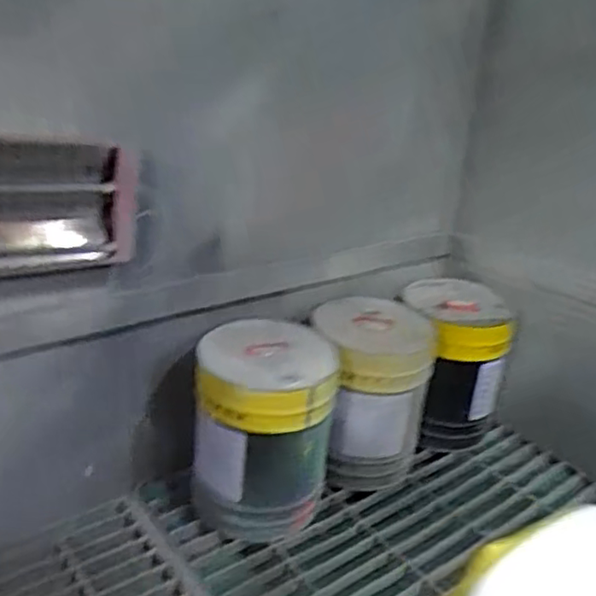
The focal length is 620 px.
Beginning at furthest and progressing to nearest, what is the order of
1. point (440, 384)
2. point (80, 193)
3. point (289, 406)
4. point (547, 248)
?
point (440, 384) → point (547, 248) → point (289, 406) → point (80, 193)

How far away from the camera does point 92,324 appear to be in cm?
106.3

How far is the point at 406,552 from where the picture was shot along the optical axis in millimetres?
1226

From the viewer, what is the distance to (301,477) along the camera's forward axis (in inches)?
45.86

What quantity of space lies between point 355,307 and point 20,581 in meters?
0.816

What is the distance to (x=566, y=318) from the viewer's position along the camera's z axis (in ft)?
4.930

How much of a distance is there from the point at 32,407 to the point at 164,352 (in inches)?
10.57

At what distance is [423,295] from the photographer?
1.527 m

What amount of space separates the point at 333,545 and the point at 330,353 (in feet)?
1.246

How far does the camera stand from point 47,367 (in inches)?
40.50

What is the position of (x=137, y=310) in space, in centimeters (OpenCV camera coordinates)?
(-28.9, 2.2, 111.2)

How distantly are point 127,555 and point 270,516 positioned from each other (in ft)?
0.871

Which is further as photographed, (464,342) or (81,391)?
(464,342)

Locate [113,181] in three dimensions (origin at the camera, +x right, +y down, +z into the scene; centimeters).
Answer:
(-27.1, -17.1, 90.9)

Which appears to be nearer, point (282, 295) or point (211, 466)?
point (211, 466)

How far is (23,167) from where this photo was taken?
82.8 centimetres

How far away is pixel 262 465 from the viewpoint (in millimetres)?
1118

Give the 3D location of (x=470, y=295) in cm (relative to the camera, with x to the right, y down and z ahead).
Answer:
(42.8, -0.7, 153.9)

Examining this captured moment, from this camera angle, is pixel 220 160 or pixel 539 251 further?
pixel 539 251

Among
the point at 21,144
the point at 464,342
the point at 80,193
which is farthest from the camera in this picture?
the point at 464,342

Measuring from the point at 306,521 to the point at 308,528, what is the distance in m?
0.013

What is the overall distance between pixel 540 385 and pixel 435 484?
1.314 ft

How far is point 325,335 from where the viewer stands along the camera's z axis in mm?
1247
